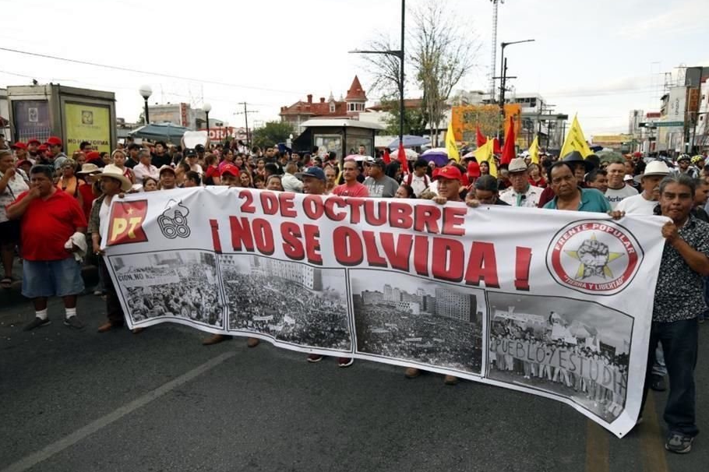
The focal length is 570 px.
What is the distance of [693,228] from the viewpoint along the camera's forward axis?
3.51 metres

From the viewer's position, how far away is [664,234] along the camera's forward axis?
3423 millimetres

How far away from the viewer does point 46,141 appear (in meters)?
13.2

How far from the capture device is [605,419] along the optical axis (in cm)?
365

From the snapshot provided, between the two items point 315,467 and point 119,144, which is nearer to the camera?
point 315,467

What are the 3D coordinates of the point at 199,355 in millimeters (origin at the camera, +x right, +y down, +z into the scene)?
(-1423, 1095, 5199)

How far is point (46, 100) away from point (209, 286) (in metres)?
10.7

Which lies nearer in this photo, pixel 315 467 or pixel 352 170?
pixel 315 467

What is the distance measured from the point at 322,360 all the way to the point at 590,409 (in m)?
2.26

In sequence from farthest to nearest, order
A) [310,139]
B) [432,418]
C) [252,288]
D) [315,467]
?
[310,139], [252,288], [432,418], [315,467]

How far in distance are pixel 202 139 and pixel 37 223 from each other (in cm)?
1278

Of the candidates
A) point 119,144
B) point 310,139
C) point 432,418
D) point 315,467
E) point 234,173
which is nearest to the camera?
point 315,467

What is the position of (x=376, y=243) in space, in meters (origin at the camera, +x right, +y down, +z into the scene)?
(0.18, 0.06, 4.58)

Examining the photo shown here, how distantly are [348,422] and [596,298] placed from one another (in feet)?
6.05

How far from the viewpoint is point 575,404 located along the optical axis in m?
3.78

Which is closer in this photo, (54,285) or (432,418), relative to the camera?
(432,418)

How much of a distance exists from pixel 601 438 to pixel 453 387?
117 cm

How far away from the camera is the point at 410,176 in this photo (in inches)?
436

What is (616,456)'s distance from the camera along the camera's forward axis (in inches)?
135

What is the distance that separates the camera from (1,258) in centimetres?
794

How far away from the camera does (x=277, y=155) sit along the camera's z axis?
1699 centimetres

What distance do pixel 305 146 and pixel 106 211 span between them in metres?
15.9

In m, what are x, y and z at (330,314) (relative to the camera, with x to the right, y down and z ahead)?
(-0.20, 0.66, 4.79)
